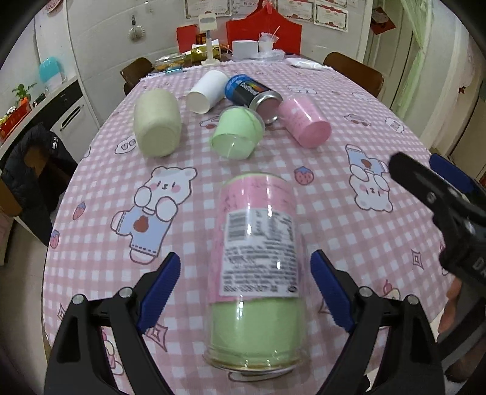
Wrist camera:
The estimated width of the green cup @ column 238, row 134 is 57 millimetres.
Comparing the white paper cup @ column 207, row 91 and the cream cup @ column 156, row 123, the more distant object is the white paper cup.
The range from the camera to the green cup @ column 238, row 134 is 204 millimetres.
